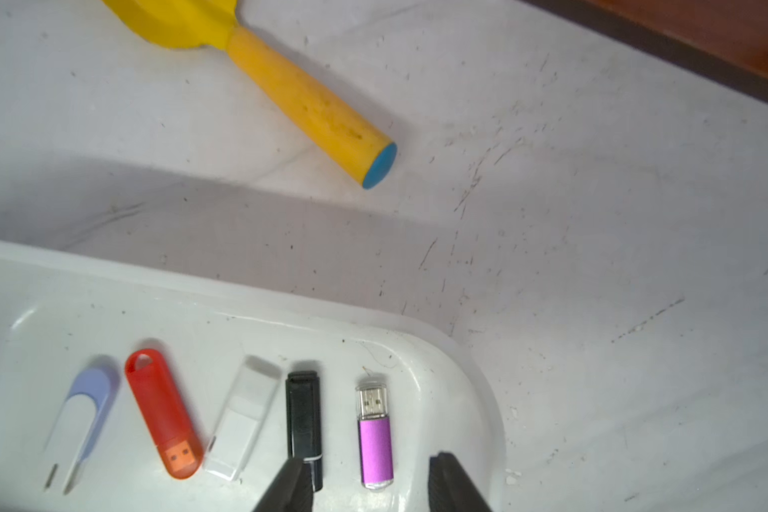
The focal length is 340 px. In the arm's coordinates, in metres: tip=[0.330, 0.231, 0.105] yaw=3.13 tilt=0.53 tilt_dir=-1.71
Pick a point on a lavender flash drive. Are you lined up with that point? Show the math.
Lavender flash drive: pixel (372, 391)
Where the gripper would land: (358, 394)
Gap right in the image ≈ 0.007 m
Gap up in the image ≈ 0.001 m
Image right, in the arm's axes = (cos(yaw), sin(yaw)) = (cos(3.13), sin(3.13)) = (-1.000, 0.012)
Image up, in the arm's axes = (-sin(yaw), cos(yaw)) = (-0.012, -1.000)
Move = gap right × image right + gap up × image up = 0.007 × (-1.000, 0.012) + 0.001 × (-0.012, -1.000) = (-0.007, -0.001) m
Target = tip + move = (0.330, 0.231) + (-0.007, -0.001) = (0.323, 0.230) m
Distance to move = √((-0.007)² + (-0.001)²) = 0.007 m
Lined up (within 0.02 m)? 0.007 < 0.02, so yes
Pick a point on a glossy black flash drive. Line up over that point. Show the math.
Glossy black flash drive: pixel (302, 387)
Where the gripper would land: (358, 394)
Gap right in the image ≈ -0.030 m
Gap up in the image ≈ 0.005 m
Image right, in the arm's axes = (cos(yaw), sin(yaw)) = (cos(3.13), sin(3.13)) = (-1.000, 0.012)
Image up, in the arm's axes = (-sin(yaw), cos(yaw)) = (-0.012, -1.000)
Move = gap right × image right + gap up × image up = -0.030 × (-1.000, 0.012) + 0.005 × (-0.012, -1.000) = (0.030, -0.005) m
Target = tip + move = (0.330, 0.231) + (0.030, -0.005) = (0.360, 0.226) m
Distance to move = √(0.030² + (-0.005)²) = 0.030 m
Already lined up (within 0.02 m)? 0.030 ≥ 0.02, so no
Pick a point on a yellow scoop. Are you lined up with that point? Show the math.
Yellow scoop: pixel (179, 17)
Where the gripper would land: (358, 394)
Gap right in the image ≈ -0.097 m
Gap up in the image ≈ 0.185 m
Image right, in the arm's axes = (cos(yaw), sin(yaw)) = (cos(3.13), sin(3.13)) = (-1.000, 0.012)
Image up, in the arm's axes = (-sin(yaw), cos(yaw)) = (-0.012, -1.000)
Move = gap right × image right + gap up × image up = -0.097 × (-1.000, 0.012) + 0.185 × (-0.012, -1.000) = (0.095, -0.186) m
Target = tip + move = (0.330, 0.231) + (0.095, -0.186) = (0.425, 0.045) m
Distance to move = √(0.095² + (-0.186)²) = 0.209 m
Lined up (within 0.02 m)? 0.209 ≥ 0.02, so no
